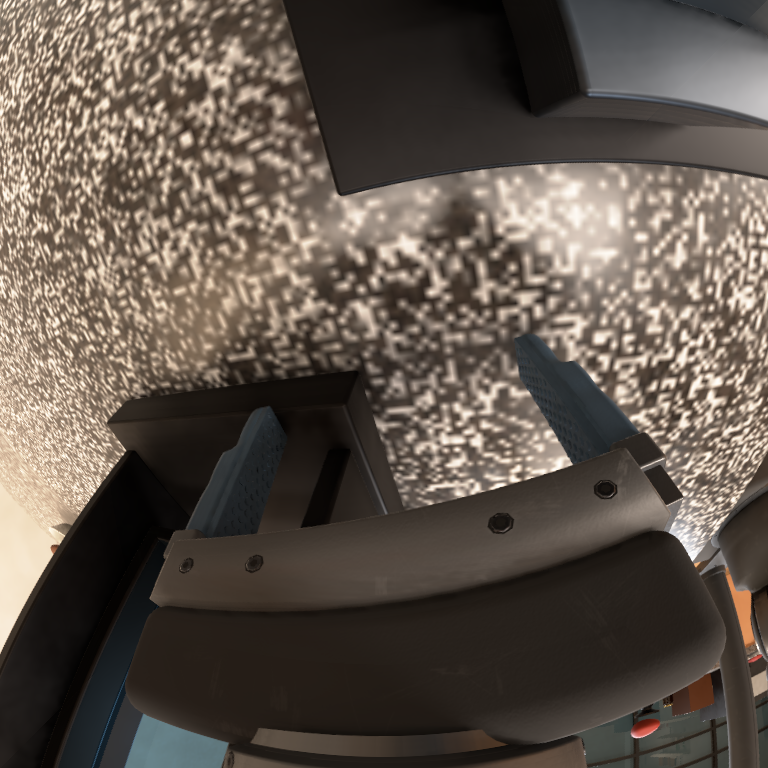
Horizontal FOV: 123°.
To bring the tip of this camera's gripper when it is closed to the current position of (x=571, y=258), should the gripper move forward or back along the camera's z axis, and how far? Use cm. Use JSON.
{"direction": "back", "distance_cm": 3.0}

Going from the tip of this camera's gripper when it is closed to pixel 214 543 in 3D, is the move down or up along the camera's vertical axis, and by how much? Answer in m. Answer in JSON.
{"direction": "down", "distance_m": 0.035}

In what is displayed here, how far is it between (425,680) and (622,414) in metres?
0.08

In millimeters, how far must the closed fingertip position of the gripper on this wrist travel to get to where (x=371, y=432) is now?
36

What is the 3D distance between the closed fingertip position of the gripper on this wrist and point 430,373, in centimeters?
2.4

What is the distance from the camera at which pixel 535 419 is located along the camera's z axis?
0.17 m

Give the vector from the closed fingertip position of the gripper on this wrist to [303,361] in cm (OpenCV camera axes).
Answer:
(-4.4, -1.5, 2.1)

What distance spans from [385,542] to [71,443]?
1.405 ft

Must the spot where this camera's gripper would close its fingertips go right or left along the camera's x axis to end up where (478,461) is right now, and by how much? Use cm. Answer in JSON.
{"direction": "right", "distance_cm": 5.1}

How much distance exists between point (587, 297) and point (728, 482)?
0.728 feet

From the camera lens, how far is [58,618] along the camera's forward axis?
11.4 cm

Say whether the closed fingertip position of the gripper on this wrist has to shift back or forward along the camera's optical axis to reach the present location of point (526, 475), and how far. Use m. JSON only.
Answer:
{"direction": "forward", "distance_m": 0.045}

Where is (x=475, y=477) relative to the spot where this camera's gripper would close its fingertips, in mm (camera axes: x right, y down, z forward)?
(52, 53, 52)

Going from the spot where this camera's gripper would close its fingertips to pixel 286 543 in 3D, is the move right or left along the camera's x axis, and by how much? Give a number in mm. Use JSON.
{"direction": "left", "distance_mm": 24}

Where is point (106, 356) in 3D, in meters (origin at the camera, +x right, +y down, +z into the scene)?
(-0.197, -0.020, 0.200)

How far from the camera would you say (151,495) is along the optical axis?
0.707 feet

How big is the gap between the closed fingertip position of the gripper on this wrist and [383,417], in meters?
0.04

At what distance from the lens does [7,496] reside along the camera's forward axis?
1.06 metres

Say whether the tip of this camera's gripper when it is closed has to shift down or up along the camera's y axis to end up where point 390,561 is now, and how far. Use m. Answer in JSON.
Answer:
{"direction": "down", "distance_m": 0.028}

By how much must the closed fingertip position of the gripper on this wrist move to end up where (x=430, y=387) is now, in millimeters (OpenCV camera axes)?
(19, -2, 18)
